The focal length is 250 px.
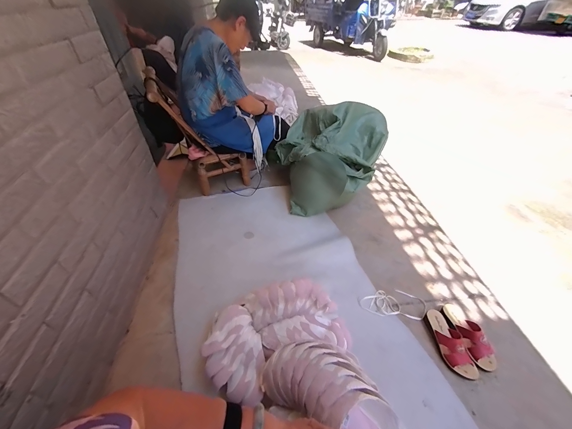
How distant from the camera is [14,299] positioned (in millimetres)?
500

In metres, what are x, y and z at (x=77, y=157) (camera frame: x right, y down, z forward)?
(-0.583, -0.159, 0.693)

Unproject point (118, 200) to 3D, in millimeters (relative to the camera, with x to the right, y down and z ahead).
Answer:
(-591, -49, 877)

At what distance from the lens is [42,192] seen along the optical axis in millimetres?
587

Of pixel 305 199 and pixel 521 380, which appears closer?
pixel 521 380

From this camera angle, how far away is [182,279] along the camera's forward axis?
3.316ft

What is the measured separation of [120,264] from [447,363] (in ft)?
3.866

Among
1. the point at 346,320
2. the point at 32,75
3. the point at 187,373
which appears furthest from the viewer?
the point at 346,320

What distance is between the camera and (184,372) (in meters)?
0.800

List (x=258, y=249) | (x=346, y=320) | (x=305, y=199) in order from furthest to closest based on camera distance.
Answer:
(x=305, y=199) → (x=258, y=249) → (x=346, y=320)

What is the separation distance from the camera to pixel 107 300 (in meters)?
0.778

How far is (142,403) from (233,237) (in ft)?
3.036

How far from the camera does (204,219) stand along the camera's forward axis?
51.62 inches

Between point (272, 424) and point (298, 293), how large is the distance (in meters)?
0.535

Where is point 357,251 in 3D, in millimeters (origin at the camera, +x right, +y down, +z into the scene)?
(353, 182, 1216)

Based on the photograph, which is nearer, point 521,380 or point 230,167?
point 521,380

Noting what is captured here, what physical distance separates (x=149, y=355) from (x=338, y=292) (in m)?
0.732

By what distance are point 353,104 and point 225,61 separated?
0.702 metres

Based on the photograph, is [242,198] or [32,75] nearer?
[32,75]

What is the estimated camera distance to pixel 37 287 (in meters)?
0.553

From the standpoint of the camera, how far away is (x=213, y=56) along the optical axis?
1031 mm

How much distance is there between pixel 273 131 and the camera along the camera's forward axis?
1.416m

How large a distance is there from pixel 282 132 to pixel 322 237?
0.667 meters
